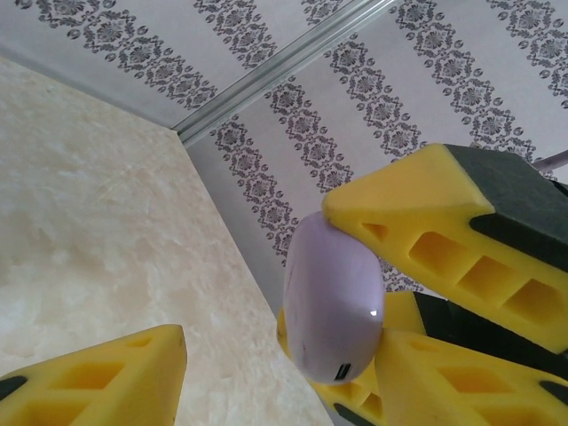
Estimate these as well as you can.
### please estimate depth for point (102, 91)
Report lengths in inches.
About 19.6 in.

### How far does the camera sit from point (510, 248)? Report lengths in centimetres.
About 7.2 cm.

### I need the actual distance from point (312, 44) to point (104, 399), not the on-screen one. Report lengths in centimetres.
About 67.8 cm.

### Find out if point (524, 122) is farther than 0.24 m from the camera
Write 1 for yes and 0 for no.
1

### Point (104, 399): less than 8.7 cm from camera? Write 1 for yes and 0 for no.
1

